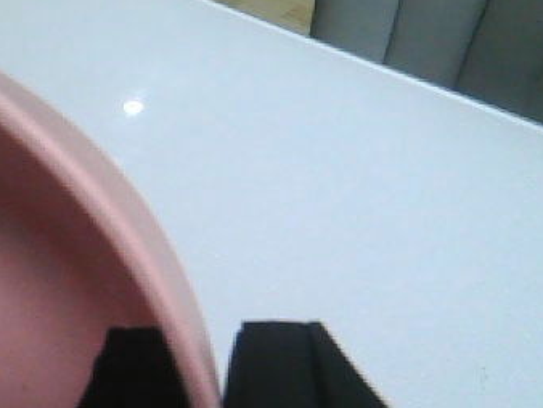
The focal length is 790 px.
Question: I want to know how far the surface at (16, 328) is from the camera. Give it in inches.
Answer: about 5.4 in

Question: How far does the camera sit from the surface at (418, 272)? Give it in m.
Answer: about 0.555 m

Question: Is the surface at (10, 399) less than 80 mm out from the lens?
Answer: nope

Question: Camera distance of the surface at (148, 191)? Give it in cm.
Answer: about 57.7 cm

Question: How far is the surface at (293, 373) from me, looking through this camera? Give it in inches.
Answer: about 3.9 in

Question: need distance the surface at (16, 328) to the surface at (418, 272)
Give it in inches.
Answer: about 17.4 in

